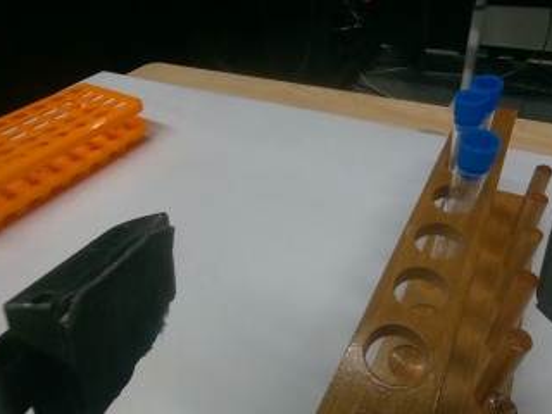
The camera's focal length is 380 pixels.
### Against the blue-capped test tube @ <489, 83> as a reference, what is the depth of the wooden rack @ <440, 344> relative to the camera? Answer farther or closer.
Closer.

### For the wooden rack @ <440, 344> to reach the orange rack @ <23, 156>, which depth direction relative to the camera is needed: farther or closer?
Farther.

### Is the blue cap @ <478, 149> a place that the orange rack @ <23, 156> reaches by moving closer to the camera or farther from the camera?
Closer.

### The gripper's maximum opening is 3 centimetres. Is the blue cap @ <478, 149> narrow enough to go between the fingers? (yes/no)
Yes.

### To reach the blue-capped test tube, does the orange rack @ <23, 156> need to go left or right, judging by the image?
Right.

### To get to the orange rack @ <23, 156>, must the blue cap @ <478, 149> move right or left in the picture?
Left.

